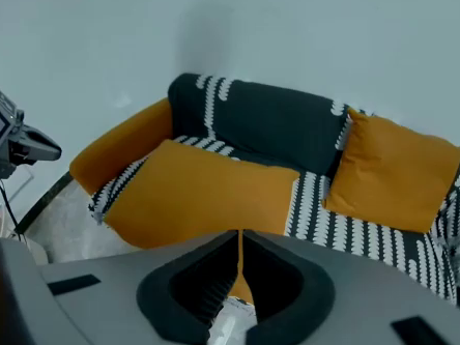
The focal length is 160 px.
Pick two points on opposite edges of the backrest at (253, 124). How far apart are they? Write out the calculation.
True size ≈ 28.6 cm
Opposite edges: (247, 151), (264, 84)
Size in pixels = √((264 - 247)² + (151 - 84)²) = 69 px
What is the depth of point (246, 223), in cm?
34.6
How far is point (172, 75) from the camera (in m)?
0.746
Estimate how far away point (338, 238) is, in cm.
38.1
